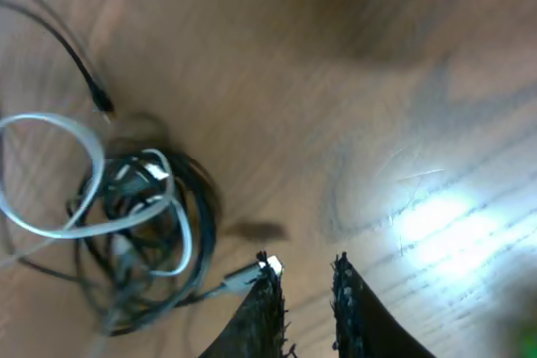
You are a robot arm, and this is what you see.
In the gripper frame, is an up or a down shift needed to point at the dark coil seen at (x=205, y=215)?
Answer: Down.
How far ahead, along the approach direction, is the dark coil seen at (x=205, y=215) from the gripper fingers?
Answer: 15 cm.
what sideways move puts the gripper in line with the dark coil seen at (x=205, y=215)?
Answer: Left 7 cm.
